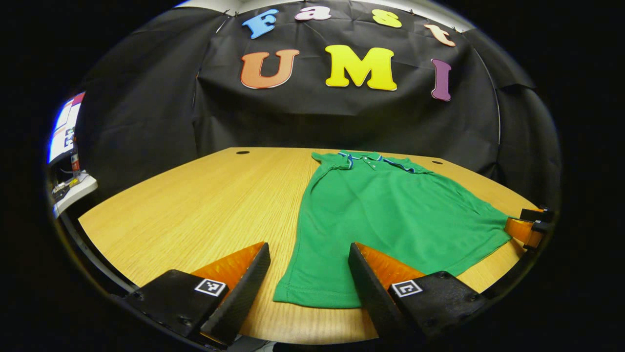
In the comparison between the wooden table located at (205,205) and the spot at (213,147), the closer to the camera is the wooden table located at (205,205).
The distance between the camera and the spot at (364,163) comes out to 461 millimeters.
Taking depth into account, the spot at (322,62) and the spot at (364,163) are 597 millimeters apart.
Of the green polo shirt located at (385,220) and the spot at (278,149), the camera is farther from the spot at (278,149).
